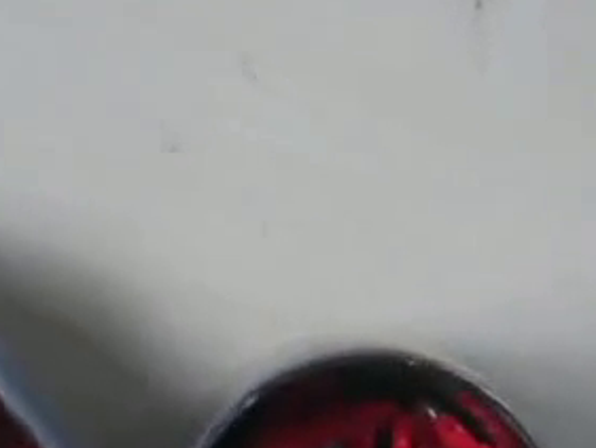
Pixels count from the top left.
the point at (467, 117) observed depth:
0.250 meters
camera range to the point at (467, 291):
0.245 meters
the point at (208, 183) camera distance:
0.246 meters
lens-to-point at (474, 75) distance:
0.251 meters
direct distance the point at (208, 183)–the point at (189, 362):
0.042 meters
